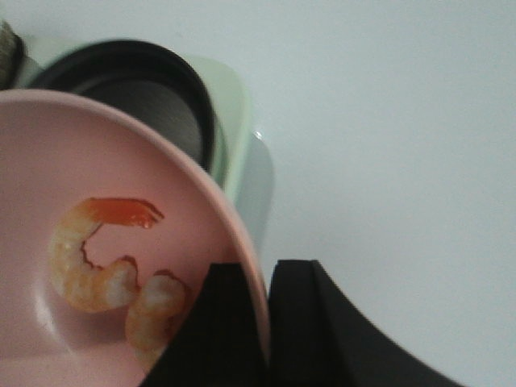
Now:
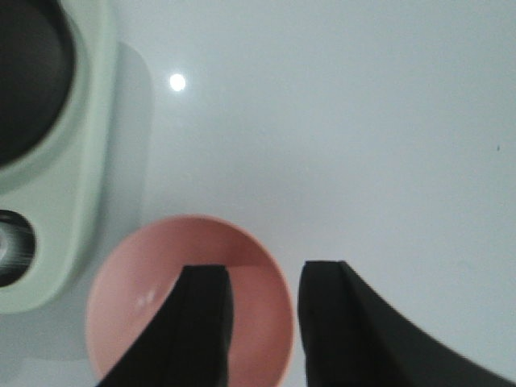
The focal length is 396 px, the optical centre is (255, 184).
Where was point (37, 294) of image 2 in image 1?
out of view
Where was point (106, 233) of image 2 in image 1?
hidden
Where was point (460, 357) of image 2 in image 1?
on the gripper
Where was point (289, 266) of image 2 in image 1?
out of view
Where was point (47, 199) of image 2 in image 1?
hidden
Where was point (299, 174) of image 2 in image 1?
[429, 299]
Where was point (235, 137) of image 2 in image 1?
[355, 244]
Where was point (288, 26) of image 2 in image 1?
[423, 128]
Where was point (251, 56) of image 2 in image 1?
[378, 155]
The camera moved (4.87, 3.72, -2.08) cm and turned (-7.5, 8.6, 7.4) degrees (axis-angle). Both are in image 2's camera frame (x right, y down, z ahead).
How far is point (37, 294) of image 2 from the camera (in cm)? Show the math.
In image 1: out of view, so can't triangulate
Depth ≈ 25.4 cm
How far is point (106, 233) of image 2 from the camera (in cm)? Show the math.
In image 1: hidden, so can't triangulate
Depth ≈ 31.1 cm
